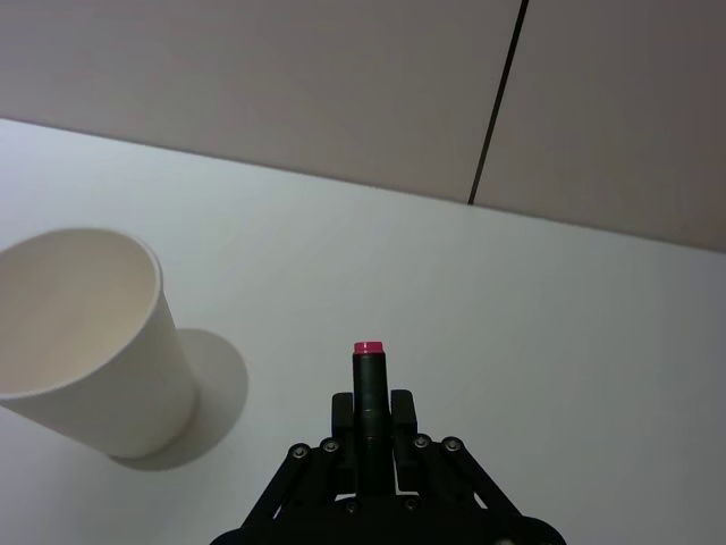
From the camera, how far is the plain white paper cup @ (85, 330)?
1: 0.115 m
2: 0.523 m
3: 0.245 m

3

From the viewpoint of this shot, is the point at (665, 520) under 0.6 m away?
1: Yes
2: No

1

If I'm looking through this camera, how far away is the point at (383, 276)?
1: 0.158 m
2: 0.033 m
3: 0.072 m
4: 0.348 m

4

